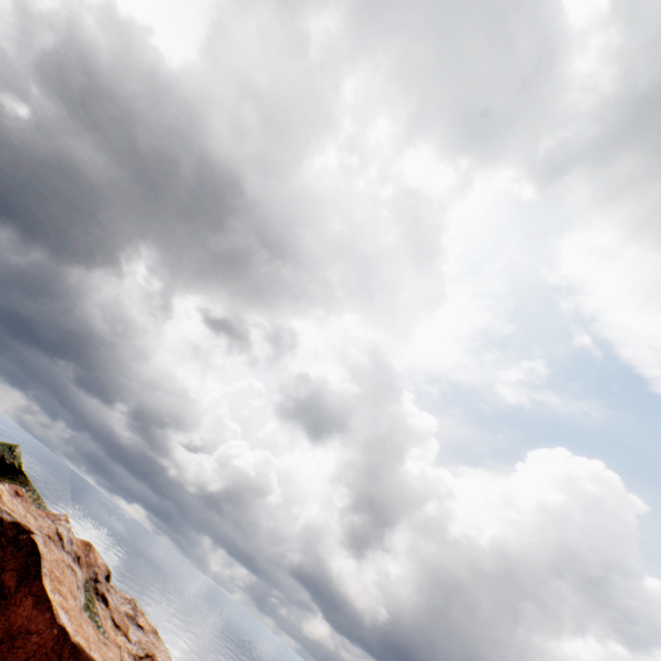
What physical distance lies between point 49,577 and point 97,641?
1137 centimetres

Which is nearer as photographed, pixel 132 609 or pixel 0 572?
pixel 0 572

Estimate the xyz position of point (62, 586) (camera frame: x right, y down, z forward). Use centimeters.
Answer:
(-2430, 2318, 2997)

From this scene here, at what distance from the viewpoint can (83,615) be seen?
1340 inches

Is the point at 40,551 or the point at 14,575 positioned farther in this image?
the point at 40,551

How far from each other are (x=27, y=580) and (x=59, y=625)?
426cm

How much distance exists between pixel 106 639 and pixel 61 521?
13.7m

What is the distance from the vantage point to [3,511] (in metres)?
28.3

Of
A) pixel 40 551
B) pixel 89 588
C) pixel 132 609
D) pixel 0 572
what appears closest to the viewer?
pixel 0 572

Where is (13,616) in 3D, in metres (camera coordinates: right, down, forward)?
(-23.39, 21.10, 24.42)

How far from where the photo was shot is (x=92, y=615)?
121ft

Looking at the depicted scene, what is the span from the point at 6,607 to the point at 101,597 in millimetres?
19841

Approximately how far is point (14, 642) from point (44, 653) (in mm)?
2252

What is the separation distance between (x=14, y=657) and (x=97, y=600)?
18.3 m

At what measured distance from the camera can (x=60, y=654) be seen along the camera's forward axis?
996 inches

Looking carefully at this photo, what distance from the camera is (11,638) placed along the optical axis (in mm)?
24016

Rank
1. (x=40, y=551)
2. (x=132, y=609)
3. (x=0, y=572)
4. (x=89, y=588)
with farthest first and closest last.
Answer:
(x=132, y=609) → (x=89, y=588) → (x=40, y=551) → (x=0, y=572)

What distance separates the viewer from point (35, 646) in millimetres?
24469

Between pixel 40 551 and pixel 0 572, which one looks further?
pixel 40 551

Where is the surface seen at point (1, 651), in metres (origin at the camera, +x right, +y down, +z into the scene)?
(-23.20, 22.62, 23.31)

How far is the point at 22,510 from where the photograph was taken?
3334cm

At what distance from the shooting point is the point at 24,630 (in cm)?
2436

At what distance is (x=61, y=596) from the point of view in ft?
94.1
